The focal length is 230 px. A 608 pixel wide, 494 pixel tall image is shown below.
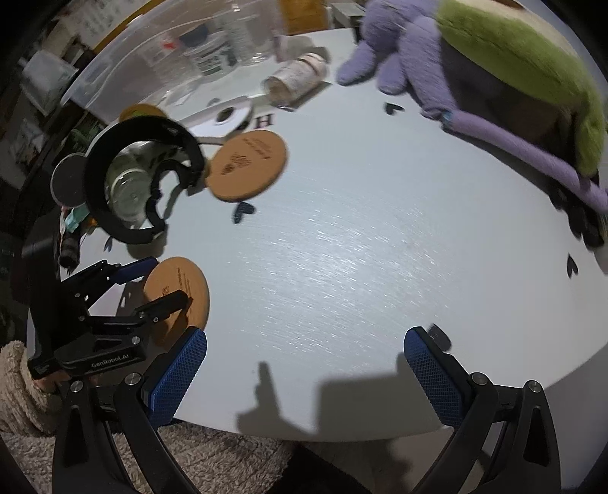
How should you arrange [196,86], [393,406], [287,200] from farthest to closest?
[196,86]
[287,200]
[393,406]

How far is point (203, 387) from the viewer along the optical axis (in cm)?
18.3

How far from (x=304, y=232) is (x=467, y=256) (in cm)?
14.5

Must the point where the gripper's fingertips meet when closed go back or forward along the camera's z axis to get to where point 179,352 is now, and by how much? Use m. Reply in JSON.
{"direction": "back", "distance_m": 0.048}

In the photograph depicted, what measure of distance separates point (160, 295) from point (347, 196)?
0.21 metres

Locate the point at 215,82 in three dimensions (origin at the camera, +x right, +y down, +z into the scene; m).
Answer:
(-0.177, -0.346, 0.330)

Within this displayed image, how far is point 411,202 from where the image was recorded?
0.19 m

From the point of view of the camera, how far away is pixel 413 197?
191 millimetres

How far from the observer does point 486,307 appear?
151 millimetres

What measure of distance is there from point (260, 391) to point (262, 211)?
0.538ft

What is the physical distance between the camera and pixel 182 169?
0.722 feet

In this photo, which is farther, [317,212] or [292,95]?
[292,95]

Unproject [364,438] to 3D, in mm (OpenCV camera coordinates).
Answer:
(47, 143, 145)

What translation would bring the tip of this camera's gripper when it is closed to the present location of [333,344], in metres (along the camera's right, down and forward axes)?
(0.019, 0.028, 0.044)

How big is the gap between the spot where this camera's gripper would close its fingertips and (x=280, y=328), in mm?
62

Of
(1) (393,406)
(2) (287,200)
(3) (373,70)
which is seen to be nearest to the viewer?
(1) (393,406)

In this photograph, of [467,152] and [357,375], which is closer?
[357,375]

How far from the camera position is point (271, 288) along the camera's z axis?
0.642 ft

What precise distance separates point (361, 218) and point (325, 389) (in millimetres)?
145

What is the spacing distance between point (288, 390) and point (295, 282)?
90 mm

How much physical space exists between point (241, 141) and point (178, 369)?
0.825ft

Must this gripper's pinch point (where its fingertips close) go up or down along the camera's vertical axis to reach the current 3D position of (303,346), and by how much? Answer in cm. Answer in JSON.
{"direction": "down", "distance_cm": 3.1}

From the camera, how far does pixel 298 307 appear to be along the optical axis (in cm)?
18.7

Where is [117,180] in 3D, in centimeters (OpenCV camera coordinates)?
(-23.7, -10.2, 20.9)

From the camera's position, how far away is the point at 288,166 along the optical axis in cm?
22.8

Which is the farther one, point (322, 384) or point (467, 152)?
point (467, 152)

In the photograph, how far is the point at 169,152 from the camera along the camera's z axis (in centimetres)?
28.9
